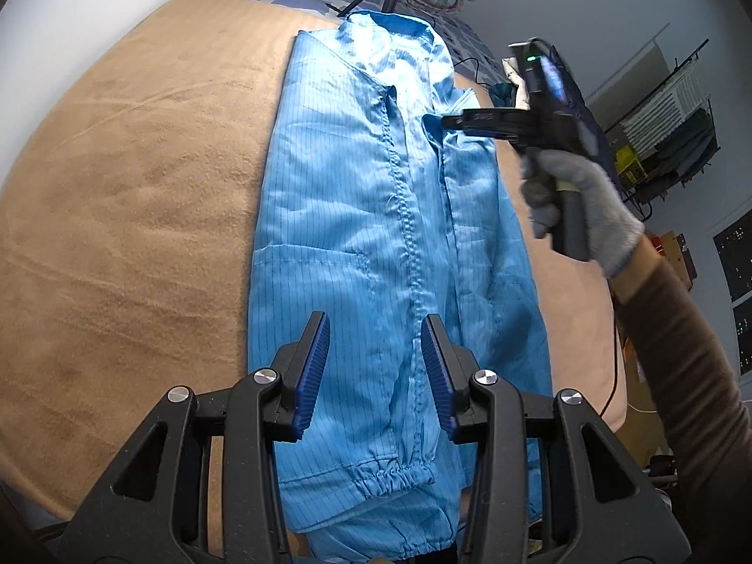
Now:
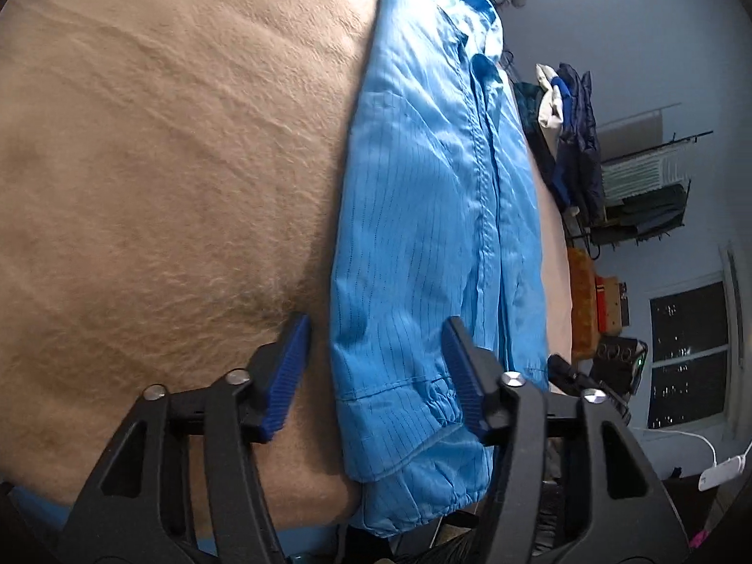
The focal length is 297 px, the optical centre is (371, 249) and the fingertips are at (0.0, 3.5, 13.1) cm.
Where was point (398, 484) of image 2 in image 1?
[328, 539]
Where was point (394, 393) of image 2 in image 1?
[322, 477]
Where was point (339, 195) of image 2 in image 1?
[246, 352]
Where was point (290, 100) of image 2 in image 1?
[197, 291]
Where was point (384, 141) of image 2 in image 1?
[268, 299]
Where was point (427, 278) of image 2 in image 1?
[341, 392]
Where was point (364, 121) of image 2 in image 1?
[254, 284]
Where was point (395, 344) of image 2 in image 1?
[320, 441]
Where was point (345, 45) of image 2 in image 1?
[236, 202]
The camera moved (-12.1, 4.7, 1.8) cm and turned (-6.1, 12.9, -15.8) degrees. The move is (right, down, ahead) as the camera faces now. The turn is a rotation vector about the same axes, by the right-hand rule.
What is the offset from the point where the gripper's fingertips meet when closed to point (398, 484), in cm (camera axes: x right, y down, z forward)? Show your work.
Same point in image 1: (328, 539)
Lens distortion: too large to triangulate
Depth by eye ~ 11.1 cm
Right of the camera ~ 1.3 cm
Down from the camera ~ 11.5 cm
Offset = (right, down, depth) - fingertips = (1.3, 11.5, 11.1) - (0.0, 3.5, 13.1) = (1.3, 8.0, -2.0) cm
Between the fingers? no
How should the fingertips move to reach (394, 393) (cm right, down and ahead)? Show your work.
Same point in image 1: (322, 477)
Lens distortion: too large to triangulate
Depth by eye ~ 12.4 cm
Right of the camera ~ 1.1 cm
Down from the camera ~ 6.6 cm
Offset = (right, down, depth) - fingertips = (1.1, 6.6, 12.4) - (0.0, 3.5, 13.1) = (1.1, 3.1, -0.7) cm
Between the fingers? no
